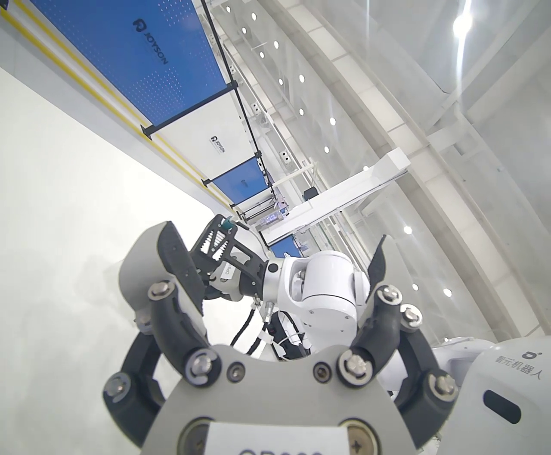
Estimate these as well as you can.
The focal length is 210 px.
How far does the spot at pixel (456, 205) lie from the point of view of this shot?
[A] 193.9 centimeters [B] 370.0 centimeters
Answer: [B]
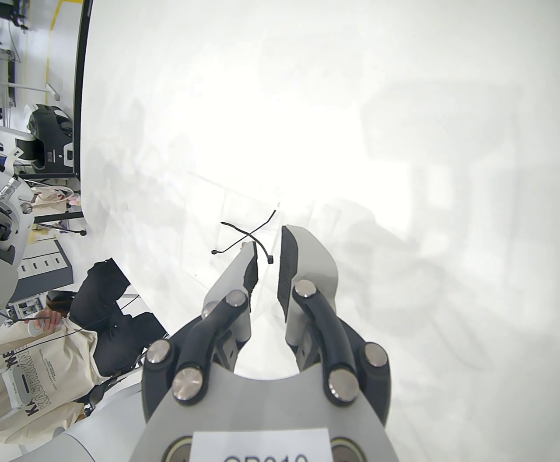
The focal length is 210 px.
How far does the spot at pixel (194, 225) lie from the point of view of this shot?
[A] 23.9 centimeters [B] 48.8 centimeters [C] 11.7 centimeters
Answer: [A]
